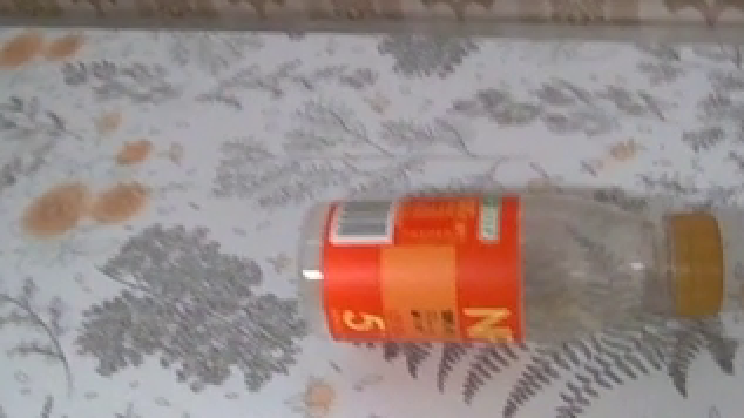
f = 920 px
[request] How wide must the gripper open to fit around the label? Tell me briefly.
[reply] Something like 74 millimetres.
